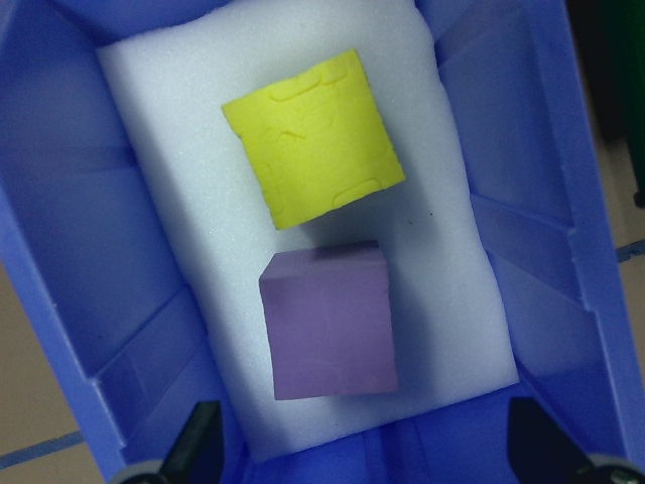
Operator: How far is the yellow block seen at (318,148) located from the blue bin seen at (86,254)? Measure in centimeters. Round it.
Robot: approximately 11cm
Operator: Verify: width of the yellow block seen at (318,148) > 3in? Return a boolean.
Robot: false
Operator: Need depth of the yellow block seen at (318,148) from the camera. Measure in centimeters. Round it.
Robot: approximately 20cm
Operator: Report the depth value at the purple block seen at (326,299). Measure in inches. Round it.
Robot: approximately 8in
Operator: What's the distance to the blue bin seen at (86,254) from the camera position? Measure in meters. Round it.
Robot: approximately 0.19m
